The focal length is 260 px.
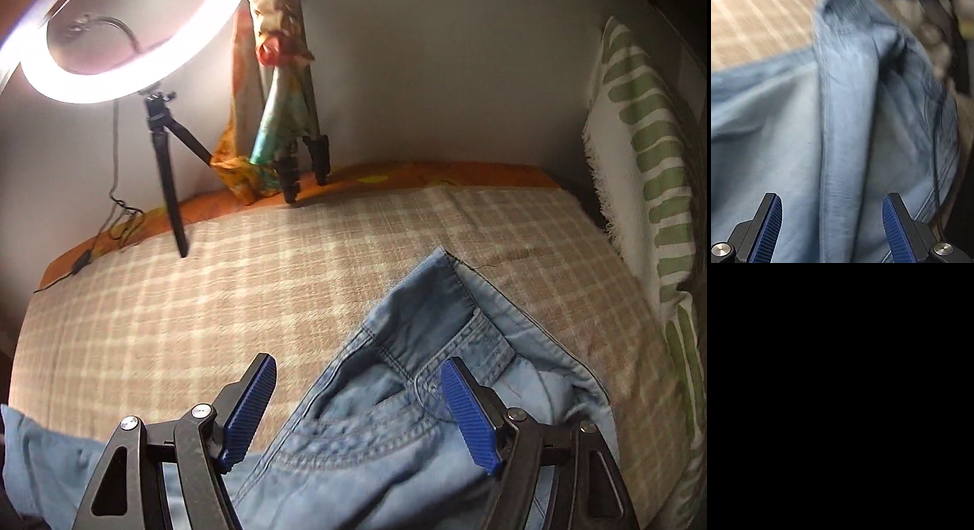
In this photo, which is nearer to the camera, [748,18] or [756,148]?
[756,148]

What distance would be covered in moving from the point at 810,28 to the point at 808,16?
0.097 feet

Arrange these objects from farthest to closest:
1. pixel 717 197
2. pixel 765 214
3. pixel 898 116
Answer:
pixel 898 116 > pixel 717 197 > pixel 765 214

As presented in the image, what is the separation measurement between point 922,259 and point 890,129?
18.5 cm

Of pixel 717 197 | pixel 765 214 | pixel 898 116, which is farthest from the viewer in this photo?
pixel 898 116

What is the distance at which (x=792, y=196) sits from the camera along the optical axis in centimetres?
16.3

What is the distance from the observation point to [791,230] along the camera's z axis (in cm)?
15.0

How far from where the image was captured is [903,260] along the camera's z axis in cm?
8.1

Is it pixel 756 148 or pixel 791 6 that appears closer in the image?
pixel 756 148

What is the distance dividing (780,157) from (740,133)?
0.036m

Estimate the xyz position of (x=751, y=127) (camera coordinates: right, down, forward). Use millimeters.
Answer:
(-69, -3, 192)

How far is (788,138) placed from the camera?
196 mm

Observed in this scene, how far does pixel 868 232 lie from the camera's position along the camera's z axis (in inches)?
7.19

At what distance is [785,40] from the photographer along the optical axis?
1.007 feet

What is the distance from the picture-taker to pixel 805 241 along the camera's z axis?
149 mm

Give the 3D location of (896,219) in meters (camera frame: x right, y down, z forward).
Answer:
(0.022, 0.035, 0.101)

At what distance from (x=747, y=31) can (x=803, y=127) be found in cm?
16.0

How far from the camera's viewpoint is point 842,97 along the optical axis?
0.728ft

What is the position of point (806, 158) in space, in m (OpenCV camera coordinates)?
(-0.025, 0.019, 0.185)

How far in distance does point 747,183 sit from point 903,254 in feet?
0.398

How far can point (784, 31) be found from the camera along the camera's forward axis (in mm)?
318

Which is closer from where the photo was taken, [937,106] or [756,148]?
[756,148]

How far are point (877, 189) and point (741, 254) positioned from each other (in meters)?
0.149
